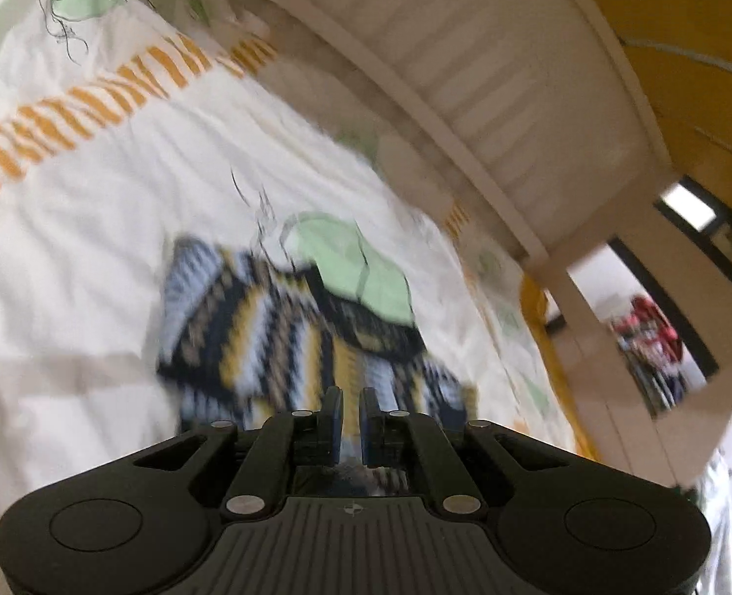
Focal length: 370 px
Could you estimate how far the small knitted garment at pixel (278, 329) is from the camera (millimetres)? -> 319 mm
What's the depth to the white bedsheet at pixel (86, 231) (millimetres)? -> 225 mm
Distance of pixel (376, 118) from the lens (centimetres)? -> 97.5 cm
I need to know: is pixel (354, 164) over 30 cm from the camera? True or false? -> true
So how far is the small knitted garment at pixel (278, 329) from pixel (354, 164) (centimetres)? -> 48.2 cm
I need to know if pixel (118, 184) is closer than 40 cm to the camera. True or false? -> true
